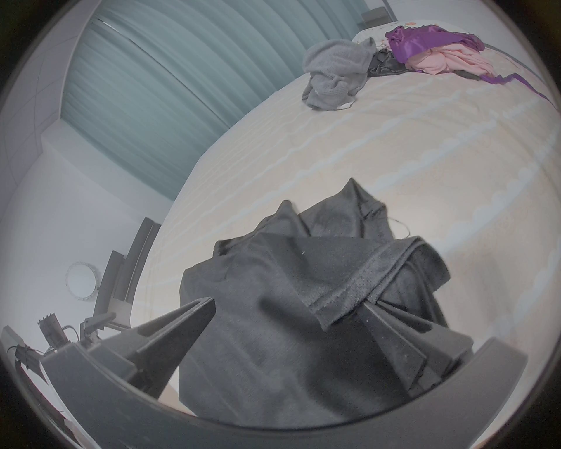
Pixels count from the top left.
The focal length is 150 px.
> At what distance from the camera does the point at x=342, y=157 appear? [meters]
0.173 meters.
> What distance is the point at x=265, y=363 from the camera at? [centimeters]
8.9 centimeters.
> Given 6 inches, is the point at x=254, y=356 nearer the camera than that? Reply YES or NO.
YES.
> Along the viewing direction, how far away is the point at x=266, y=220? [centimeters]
19.0 centimeters.
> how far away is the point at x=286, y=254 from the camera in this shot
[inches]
5.0 inches.
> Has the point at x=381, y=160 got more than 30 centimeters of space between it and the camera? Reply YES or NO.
NO.
